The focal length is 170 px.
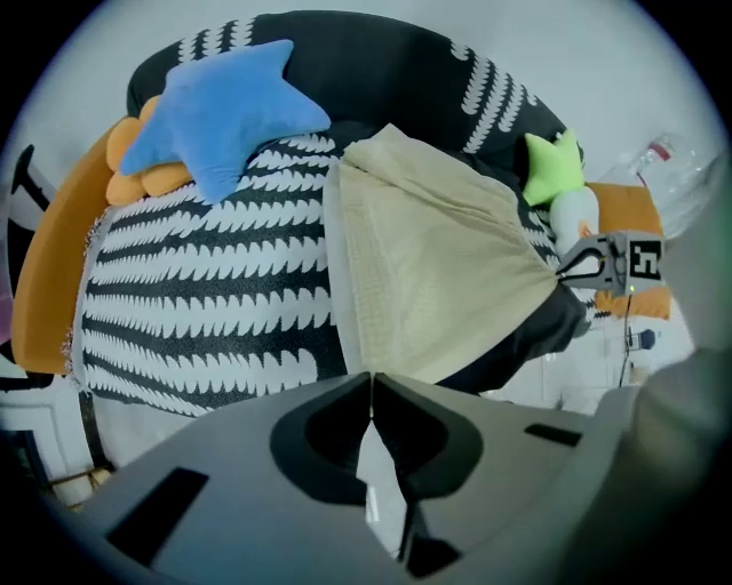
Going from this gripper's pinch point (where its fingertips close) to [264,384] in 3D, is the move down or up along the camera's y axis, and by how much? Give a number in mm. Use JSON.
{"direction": "down", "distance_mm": 41}

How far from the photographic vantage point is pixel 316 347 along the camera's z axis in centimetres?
16.6

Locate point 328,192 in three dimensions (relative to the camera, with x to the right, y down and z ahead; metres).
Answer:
(-0.055, -0.137, 0.216)

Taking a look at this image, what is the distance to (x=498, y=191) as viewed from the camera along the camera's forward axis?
1.005ft

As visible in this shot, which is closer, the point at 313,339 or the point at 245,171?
the point at 313,339

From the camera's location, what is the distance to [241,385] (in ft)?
0.468

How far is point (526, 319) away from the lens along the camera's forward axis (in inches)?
9.35

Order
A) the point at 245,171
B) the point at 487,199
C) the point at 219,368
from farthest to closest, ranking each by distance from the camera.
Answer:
the point at 487,199, the point at 245,171, the point at 219,368

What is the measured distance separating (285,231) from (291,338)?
0.419 feet

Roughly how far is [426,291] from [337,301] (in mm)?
106

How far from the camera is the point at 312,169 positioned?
0.237m

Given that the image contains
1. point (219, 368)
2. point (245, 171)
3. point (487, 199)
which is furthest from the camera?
point (487, 199)

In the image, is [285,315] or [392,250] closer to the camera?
[285,315]

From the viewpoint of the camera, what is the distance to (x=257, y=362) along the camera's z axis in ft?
0.493

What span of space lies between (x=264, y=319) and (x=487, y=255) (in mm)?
325

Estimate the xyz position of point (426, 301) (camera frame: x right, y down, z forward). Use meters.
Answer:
(0.069, 0.012, 0.202)

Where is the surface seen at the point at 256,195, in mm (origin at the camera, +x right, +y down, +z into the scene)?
(-155, -133, 197)

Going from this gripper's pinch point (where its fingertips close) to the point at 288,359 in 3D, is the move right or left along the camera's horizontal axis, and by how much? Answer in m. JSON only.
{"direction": "left", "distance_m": 0.088}

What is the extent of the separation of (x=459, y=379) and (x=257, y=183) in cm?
39.7

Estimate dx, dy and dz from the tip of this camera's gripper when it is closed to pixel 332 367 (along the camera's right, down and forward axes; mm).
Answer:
(-45, 23, 53)

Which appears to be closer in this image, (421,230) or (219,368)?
(219,368)

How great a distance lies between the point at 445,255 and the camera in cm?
22.9

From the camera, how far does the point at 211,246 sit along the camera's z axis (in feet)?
0.544

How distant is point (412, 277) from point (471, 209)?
186mm

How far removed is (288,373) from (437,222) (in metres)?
0.280

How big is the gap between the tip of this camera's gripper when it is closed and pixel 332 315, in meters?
0.087

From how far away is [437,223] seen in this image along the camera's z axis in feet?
0.800
